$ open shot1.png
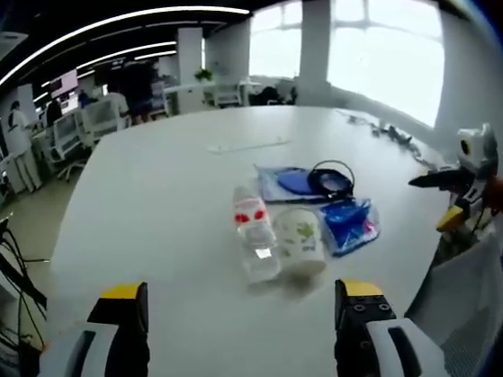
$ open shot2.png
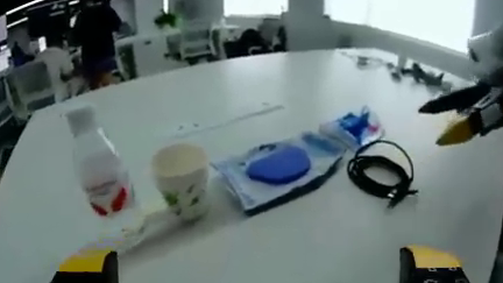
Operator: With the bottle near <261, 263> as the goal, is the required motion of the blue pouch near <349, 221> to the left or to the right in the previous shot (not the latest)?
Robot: left
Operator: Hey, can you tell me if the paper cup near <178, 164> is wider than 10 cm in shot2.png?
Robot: no
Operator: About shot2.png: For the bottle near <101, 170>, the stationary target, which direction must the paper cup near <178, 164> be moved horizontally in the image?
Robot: left
